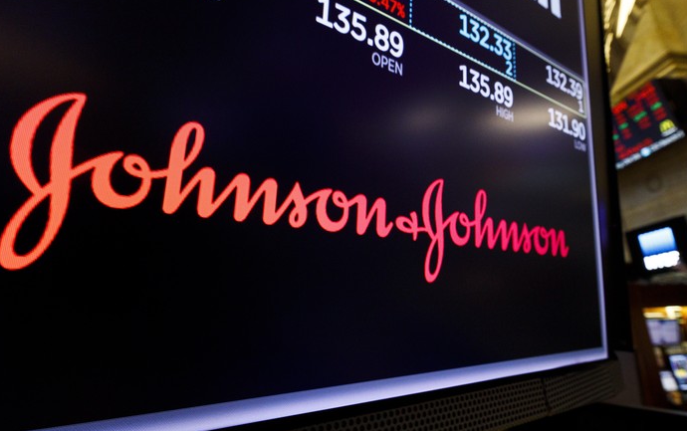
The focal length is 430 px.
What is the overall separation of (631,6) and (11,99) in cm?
467

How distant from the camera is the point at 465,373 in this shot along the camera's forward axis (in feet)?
2.82

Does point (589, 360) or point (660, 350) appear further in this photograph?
point (660, 350)

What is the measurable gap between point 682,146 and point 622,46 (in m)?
1.31

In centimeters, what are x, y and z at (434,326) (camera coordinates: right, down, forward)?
(17, 21, 82)

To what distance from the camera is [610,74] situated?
16.2ft

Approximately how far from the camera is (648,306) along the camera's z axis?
3.66 metres

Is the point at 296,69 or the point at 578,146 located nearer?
the point at 296,69

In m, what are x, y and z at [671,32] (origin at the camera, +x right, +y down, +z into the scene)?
(3.65, -2.04, 4.65)

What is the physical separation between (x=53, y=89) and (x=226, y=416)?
475 mm

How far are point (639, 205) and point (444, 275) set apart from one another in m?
5.72

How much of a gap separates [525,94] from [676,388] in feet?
10.8

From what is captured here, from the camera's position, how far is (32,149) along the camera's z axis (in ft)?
1.65

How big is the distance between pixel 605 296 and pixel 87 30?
1396mm

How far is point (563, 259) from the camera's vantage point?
115 centimetres

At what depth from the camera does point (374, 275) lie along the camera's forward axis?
766mm

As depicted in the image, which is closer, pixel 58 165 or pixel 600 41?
pixel 58 165

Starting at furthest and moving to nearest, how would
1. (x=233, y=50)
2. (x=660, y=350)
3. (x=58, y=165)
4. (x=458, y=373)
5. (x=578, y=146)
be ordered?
(x=660, y=350), (x=578, y=146), (x=458, y=373), (x=233, y=50), (x=58, y=165)

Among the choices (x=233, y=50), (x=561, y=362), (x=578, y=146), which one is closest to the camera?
(x=233, y=50)

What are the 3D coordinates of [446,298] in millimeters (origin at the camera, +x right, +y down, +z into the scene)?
(205, 163, 856)

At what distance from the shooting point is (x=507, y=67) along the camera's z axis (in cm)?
114

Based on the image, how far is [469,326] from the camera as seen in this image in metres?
0.88

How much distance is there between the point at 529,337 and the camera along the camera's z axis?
996 mm
